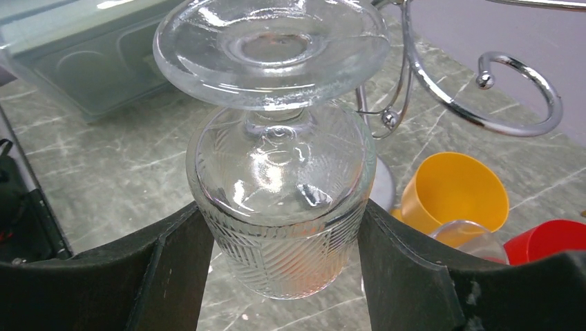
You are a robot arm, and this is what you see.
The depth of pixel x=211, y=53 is 0.076 metres.
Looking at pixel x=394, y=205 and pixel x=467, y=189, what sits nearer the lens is pixel x=467, y=189.
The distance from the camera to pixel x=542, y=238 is 0.272 metres.
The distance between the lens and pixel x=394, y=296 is 0.088 metres.
